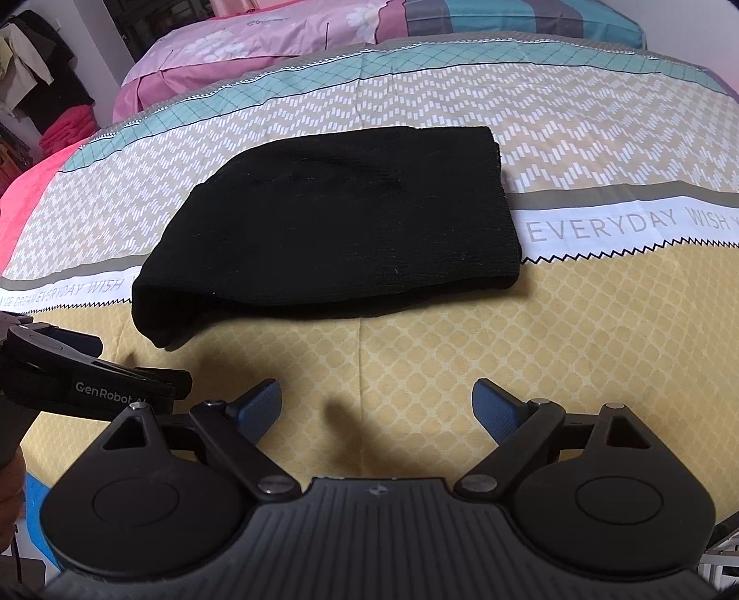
**If you measured straight from the point near 508,333 to the spot at 647,194 with a ruler, what would you get?**
210 millimetres

**How much distance separates the camera from the point near 342,235?**
185 millimetres

**What is the depth value of the point near 508,333?**
179 millimetres

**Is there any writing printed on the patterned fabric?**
Yes, words including "EVERYDAY" are printed on a white stripe of the fabric.

**Which is further into the scene, the spot at 580,324 or the spot at 437,135?**
The spot at 437,135

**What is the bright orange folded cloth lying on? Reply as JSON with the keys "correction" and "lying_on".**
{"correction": "The folded cloth is black, not bright orange.", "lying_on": "a patterned fabric surface"}

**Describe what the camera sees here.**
A dark piece of cloth lies on a patterned fabric with tan, white, grey and teal bands. Black gripper parts with blue-grey tips fill the bottom of the view, and another black device reaches in from the left. Pink and blue fabrics are at the back, and clothes hang in the upper left corner.

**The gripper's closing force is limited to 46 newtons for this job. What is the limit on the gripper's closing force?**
The closing force is limited to 46 newtons.

